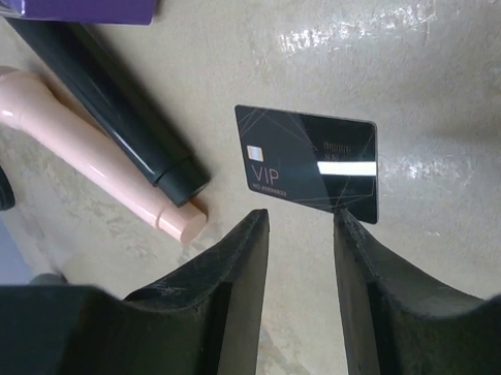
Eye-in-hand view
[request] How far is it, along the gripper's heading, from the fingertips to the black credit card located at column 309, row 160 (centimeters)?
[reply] 5.5 cm.
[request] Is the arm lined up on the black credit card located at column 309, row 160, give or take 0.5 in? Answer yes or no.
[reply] No.
